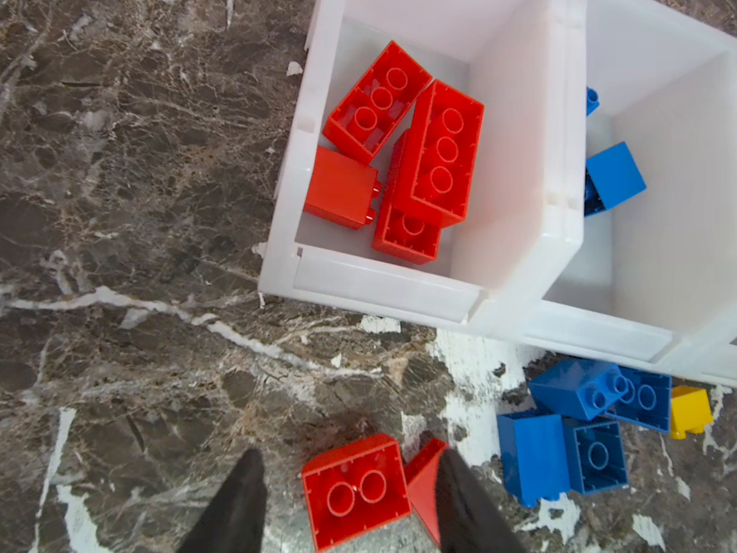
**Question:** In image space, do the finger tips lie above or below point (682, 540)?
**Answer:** above

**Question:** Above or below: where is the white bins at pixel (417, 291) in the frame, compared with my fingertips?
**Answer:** above

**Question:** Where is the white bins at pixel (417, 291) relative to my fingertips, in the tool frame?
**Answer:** 3.5 cm to the right, then 2.2 cm down, then 10.4 cm forward

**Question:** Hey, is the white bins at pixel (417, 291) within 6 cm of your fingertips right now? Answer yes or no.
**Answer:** no

